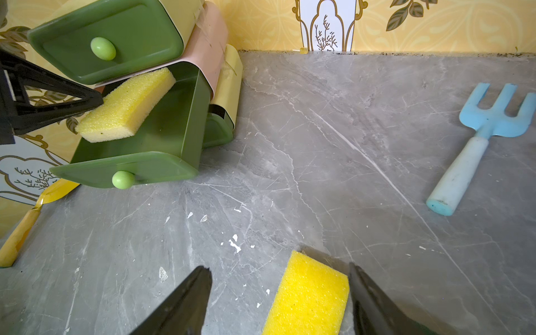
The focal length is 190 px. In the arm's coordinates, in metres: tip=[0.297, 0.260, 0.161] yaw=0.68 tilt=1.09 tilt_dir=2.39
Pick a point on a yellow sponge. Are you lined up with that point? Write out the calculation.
Yellow sponge: at (311, 297)
Spot straight below the gripper: (307, 294)
Error right in the image ≈ 0.005 m
Error up in the image ≈ -0.002 m
Image right, in the arm's axes = (cos(yaw), sin(yaw)) = (cos(0.68), sin(0.68)) = (0.778, 0.629)
Image up, in the arm's axes = (-sin(yaw), cos(yaw)) = (-0.629, 0.778)
Move = error right * image right + error up * image up = 0.005 * (0.778, 0.629) + (-0.002) * (-0.629, 0.778) = (0.005, 0.002) m
Goal = tip + move = (0.297, 0.260) + (0.005, 0.002) = (0.302, 0.262) m
Distance to move = sqrt(0.005^2 + 0.002^2) = 0.005 m
Lined up (within 0.02 m)? 0.005 < 0.02, so yes
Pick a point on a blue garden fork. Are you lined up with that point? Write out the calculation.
Blue garden fork: at (490, 121)
Spot straight below the gripper: (307, 294)
Error right in the image ≈ 0.247 m
Error up in the image ≈ 0.169 m
Image right, in the arm's axes = (cos(yaw), sin(yaw)) = (cos(0.68), sin(0.68)) = (0.778, 0.629)
Image up, in the arm's axes = (-sin(yaw), cos(yaw)) = (-0.629, 0.778)
Move = error right * image right + error up * image up = 0.247 * (0.778, 0.629) + 0.169 * (-0.629, 0.778) = (0.086, 0.287) m
Goal = tip + move = (0.297, 0.260) + (0.086, 0.287) = (0.383, 0.547) m
Distance to move = sqrt(0.086^2 + 0.287^2) = 0.300 m
Lined up (within 0.02 m)? 0.300 >= 0.02, so no
